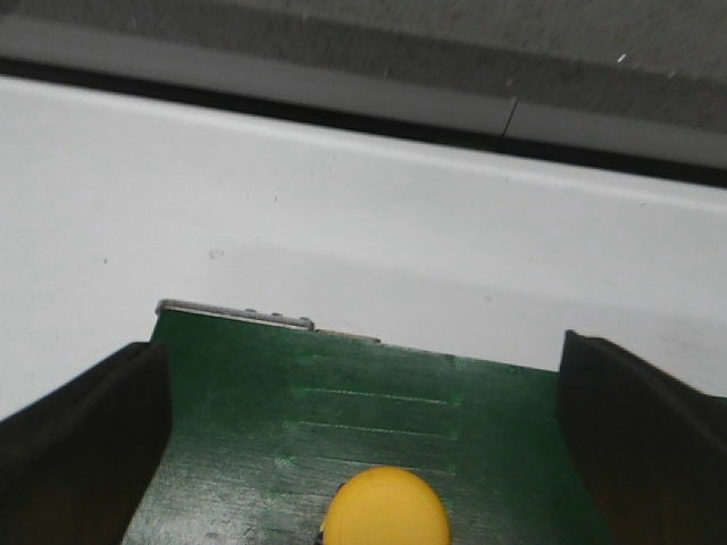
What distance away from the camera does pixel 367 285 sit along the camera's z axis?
0.354m

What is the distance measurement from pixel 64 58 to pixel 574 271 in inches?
15.55

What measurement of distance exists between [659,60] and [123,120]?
0.361 m

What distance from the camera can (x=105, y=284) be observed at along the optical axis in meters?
0.352

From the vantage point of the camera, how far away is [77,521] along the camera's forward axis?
0.071m

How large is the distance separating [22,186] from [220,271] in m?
0.156

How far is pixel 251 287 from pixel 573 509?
0.700ft

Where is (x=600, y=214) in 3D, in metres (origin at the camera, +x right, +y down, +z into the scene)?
(0.164, -0.023, 0.389)

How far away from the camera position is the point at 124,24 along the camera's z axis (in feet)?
1.209

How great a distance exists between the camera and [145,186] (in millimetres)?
387

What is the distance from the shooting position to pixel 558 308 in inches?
13.82

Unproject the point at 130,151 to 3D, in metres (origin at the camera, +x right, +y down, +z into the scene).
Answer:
(-0.168, -0.069, 0.401)

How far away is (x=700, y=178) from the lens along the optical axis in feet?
1.328

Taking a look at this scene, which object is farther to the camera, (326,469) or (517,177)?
(517,177)

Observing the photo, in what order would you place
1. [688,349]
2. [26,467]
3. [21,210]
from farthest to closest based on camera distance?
[21,210] → [688,349] → [26,467]

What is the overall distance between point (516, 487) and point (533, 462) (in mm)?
13

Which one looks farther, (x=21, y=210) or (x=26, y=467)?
(x=21, y=210)

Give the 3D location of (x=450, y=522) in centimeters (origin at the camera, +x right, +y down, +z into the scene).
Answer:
(3.6, 11.4, 23.3)

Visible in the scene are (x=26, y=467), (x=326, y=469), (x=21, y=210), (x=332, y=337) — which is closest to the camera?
(x=26, y=467)

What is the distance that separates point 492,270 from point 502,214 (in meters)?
0.046

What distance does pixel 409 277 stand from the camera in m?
0.358

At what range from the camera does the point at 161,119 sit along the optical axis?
41.6 cm

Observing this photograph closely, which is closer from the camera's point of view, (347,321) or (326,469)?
(326,469)
